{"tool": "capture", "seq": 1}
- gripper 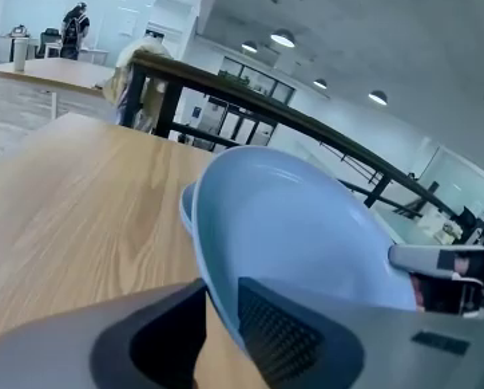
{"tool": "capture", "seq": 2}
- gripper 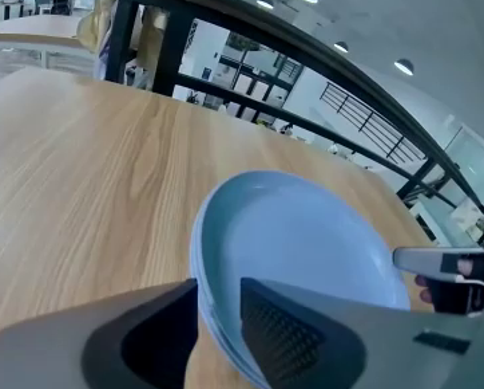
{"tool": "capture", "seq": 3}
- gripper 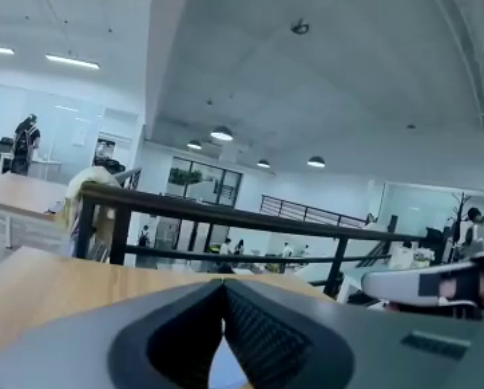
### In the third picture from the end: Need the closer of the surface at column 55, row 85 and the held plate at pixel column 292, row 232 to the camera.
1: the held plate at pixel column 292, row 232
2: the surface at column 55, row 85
1: the held plate at pixel column 292, row 232

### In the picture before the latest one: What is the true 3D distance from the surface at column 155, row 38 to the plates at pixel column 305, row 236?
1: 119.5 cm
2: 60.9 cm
2: 60.9 cm

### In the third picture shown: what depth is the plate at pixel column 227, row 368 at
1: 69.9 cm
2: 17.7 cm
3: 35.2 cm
3: 35.2 cm

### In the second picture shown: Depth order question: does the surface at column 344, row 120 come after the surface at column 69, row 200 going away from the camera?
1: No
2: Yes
2: Yes

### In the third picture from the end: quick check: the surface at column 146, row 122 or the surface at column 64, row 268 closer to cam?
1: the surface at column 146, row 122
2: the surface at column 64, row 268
2: the surface at column 64, row 268

